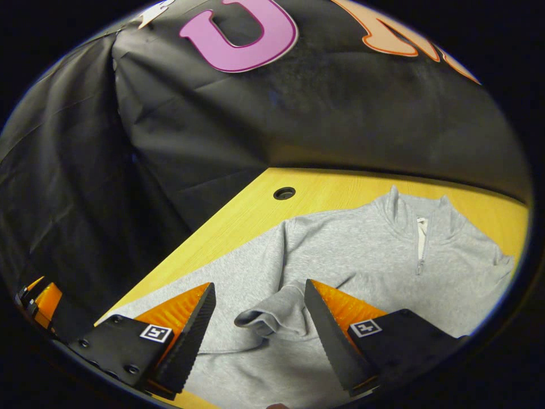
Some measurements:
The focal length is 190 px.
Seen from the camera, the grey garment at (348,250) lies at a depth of 253 millimetres.
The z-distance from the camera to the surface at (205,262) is 311 millimetres.
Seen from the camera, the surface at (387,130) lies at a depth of 310 millimetres.
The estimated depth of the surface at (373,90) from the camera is 259 millimetres.
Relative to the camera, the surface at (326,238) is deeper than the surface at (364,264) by 65 millimetres.
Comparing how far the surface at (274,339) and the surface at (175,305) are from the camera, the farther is the surface at (274,339).
